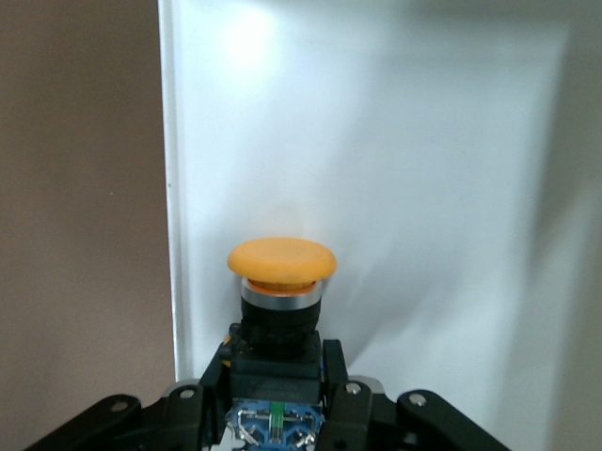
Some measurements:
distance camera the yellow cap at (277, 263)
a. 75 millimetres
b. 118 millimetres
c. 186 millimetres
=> b
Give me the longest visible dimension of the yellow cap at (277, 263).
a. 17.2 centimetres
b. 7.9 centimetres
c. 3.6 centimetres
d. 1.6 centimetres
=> c
